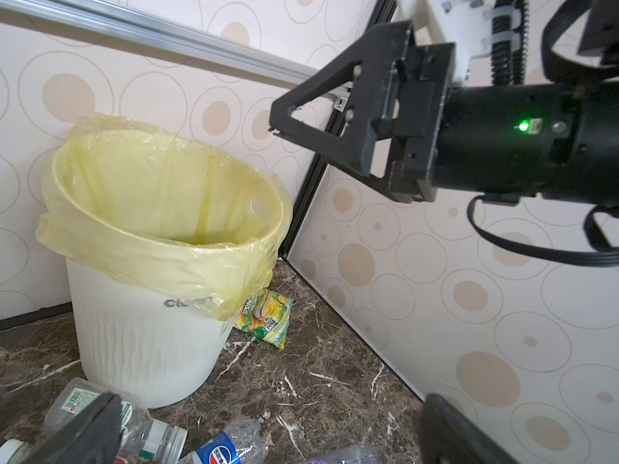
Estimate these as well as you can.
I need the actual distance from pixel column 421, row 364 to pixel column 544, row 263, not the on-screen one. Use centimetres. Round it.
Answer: It comes to 31 centimetres.
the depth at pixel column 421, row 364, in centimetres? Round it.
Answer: It's about 70 centimetres away.
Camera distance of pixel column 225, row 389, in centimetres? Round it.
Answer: It's roughly 47 centimetres from the lens.
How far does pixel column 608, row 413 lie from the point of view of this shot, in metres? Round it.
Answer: It's roughly 0.53 metres from the lens.
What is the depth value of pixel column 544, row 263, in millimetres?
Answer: The depth is 556 millimetres.
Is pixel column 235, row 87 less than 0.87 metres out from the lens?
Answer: yes
